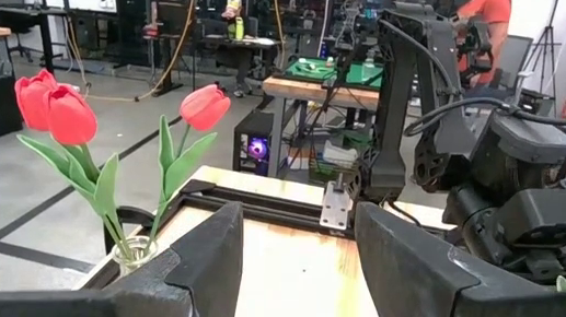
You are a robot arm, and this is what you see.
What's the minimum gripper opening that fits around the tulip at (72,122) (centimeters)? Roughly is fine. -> Just about 3 cm.
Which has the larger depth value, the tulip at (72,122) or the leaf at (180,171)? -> The leaf is further.
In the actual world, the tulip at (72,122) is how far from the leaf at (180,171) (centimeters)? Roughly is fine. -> Straight line: 12 cm.
